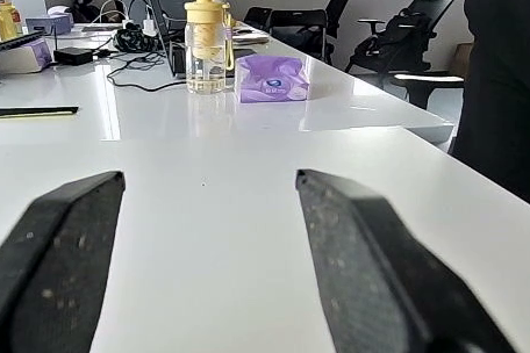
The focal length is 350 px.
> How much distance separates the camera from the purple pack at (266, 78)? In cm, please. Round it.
60
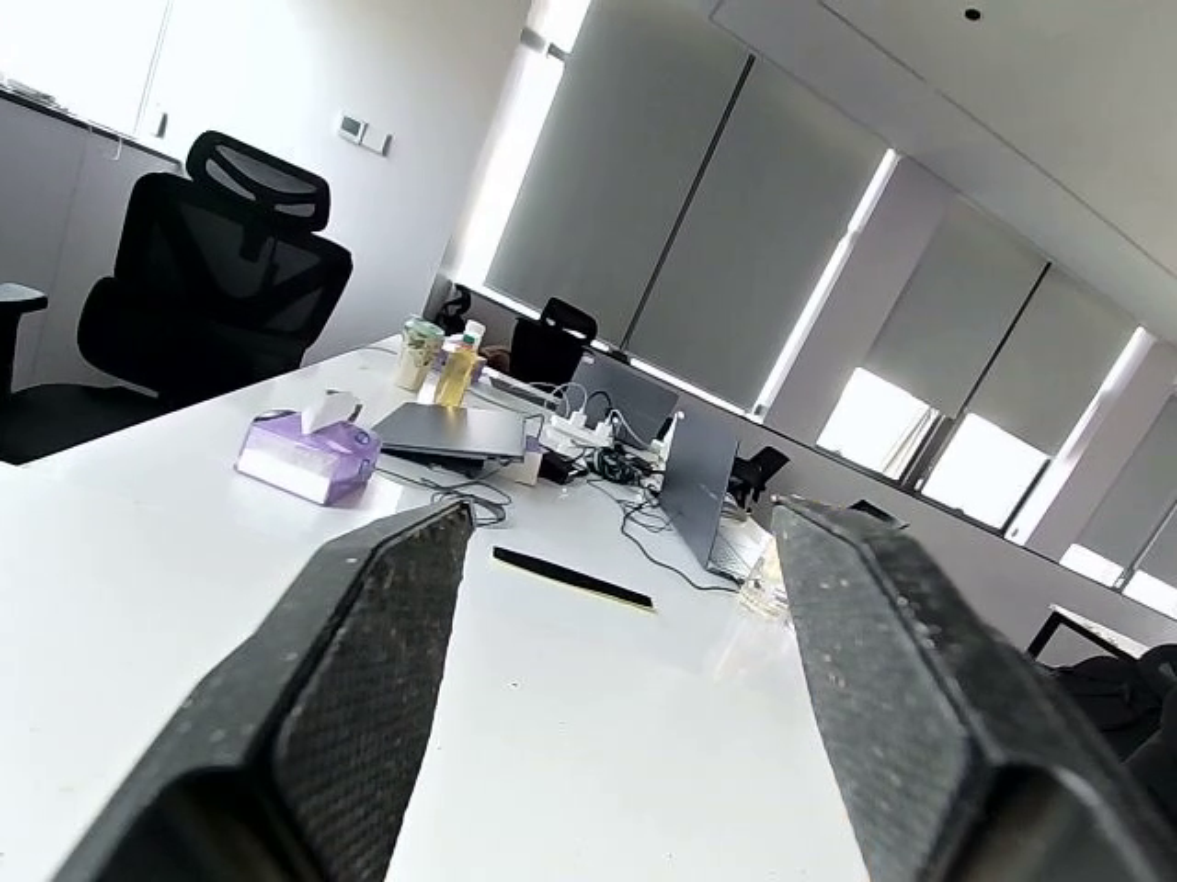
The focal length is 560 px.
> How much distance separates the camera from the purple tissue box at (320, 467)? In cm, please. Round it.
58
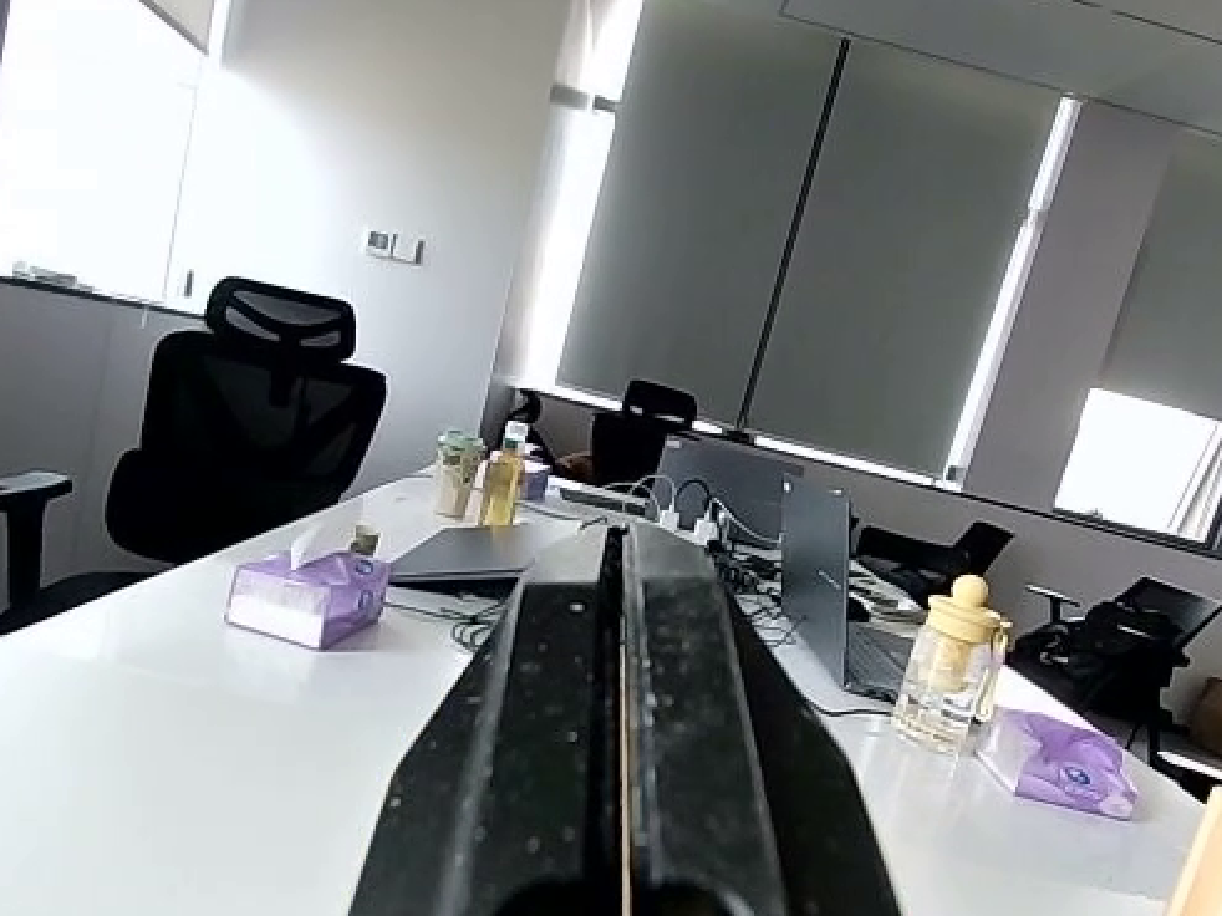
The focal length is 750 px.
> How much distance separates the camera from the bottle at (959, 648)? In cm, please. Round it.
79
